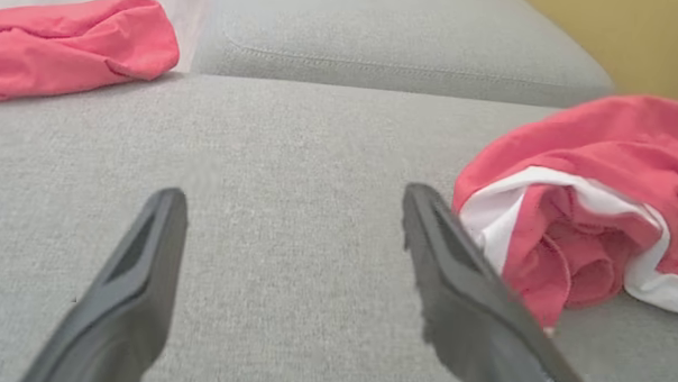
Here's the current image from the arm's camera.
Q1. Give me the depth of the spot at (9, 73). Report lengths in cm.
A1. I'd say 38 cm.

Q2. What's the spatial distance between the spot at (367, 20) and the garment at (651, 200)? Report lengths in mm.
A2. I get 498 mm.

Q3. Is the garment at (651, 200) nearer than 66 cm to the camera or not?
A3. Yes

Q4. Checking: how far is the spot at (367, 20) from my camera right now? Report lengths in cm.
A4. About 70 cm from the camera.

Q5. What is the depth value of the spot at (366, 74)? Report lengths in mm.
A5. The camera is 660 mm from the spot at (366, 74).

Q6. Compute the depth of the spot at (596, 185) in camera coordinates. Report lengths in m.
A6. That's 0.26 m.

